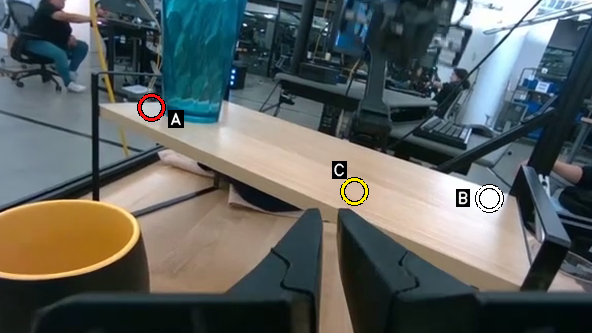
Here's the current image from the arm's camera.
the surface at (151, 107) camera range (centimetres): 39.7
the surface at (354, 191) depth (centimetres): 27.4
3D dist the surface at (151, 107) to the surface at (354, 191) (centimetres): 26.8
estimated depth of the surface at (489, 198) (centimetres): 32.2
